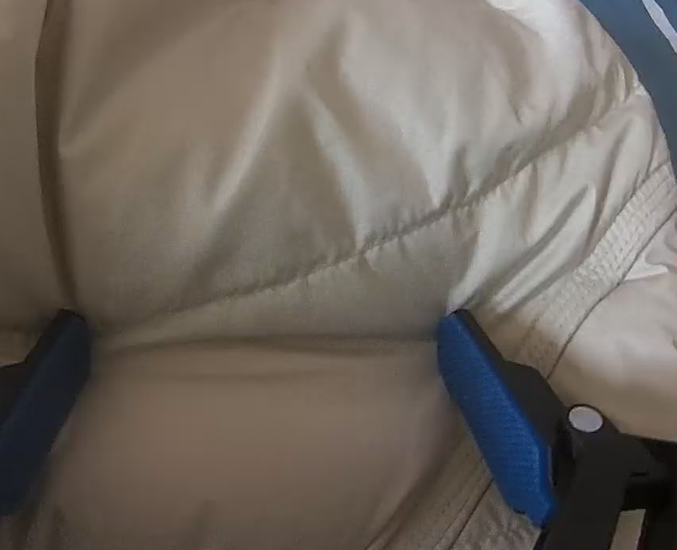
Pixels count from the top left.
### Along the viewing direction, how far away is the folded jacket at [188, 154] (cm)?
about 9.3cm

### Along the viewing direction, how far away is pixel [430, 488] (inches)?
about 4.1in

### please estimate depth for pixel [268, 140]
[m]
about 0.097m

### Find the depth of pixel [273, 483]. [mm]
about 97mm

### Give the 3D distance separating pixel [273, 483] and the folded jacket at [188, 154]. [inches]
about 2.8in

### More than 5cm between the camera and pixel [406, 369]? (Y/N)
Y

